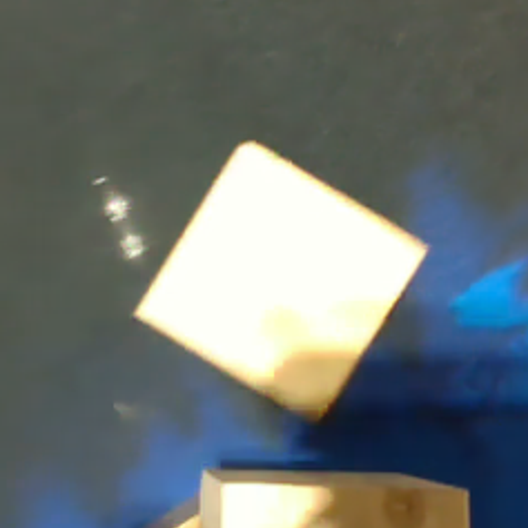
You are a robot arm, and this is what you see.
the block at pixel (290, 268) grip opening ... 2.0 inches
